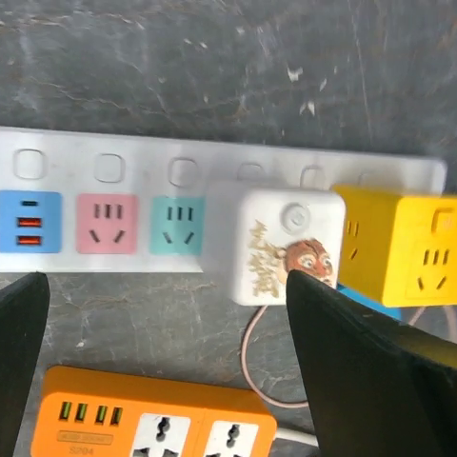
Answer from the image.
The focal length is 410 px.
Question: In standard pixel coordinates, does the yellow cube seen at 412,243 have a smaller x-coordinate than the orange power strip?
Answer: No

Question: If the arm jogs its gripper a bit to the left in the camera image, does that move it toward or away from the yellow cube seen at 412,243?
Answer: Away from

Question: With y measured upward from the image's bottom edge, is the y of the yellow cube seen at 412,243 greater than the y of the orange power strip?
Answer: Yes

